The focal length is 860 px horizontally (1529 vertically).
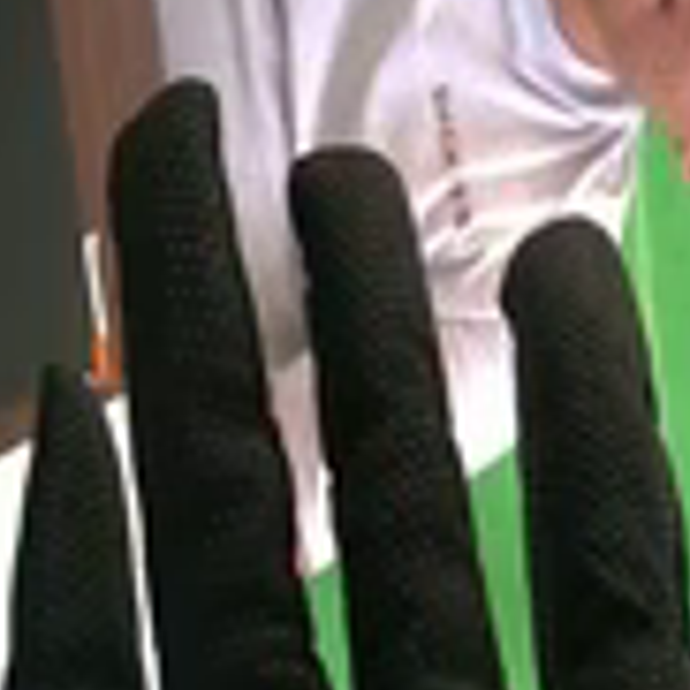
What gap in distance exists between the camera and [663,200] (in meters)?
1.37

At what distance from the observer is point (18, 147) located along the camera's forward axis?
0.32 metres

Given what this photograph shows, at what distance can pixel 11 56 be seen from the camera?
32.6cm

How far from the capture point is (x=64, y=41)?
372mm
